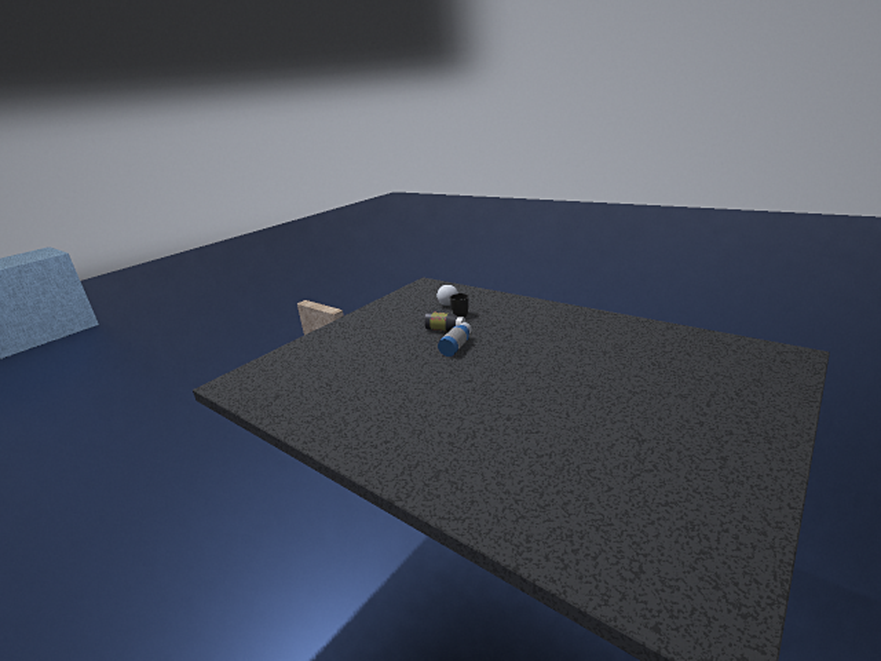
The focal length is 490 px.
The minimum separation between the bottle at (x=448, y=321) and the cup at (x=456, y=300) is 0.048 m.
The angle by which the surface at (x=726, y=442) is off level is 0 deg.
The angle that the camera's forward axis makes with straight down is 65 deg.
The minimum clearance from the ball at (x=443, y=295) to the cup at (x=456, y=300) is 0.027 m.
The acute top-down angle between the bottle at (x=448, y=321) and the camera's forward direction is 65 deg.
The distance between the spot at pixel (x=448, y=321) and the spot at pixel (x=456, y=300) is 0.090 m.
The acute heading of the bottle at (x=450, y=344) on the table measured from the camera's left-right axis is 63 deg.
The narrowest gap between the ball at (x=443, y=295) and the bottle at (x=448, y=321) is 0.099 m.
